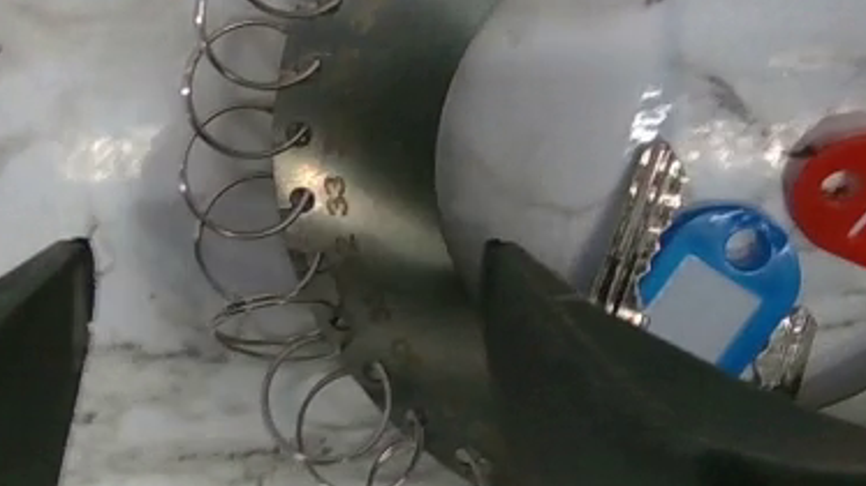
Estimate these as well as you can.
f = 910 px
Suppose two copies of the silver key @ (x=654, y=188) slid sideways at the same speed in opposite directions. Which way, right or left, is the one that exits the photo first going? right
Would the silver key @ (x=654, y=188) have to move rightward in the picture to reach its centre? no
